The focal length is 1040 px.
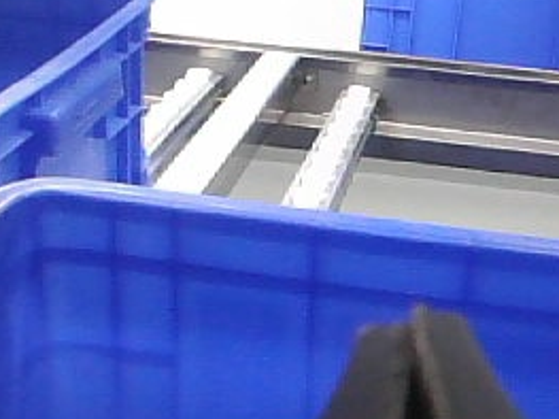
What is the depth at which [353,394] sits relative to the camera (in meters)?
0.097

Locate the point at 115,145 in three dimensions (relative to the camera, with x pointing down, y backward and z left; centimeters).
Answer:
(-4.5, -75.0, 11.4)

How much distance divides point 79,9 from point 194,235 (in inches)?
14.25

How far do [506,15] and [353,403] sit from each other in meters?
1.212

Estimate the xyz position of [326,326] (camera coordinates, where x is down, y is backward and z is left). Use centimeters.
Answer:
(5.1, -46.7, -2.1)

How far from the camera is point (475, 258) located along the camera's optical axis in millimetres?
434

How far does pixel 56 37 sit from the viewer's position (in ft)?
2.585

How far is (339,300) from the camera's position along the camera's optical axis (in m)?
0.459

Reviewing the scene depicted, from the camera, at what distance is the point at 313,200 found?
0.840 meters

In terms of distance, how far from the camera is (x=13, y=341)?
0.485m

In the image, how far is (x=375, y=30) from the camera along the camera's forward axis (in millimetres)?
1282

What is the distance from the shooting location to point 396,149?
1.060 m

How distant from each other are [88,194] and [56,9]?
1.137 feet

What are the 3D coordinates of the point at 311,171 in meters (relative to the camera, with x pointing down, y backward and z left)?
(-0.032, -0.890, -0.027)

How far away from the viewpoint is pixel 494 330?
447 mm

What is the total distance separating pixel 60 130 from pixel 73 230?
0.467ft

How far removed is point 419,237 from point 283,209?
0.062 meters

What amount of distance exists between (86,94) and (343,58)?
17.20 inches
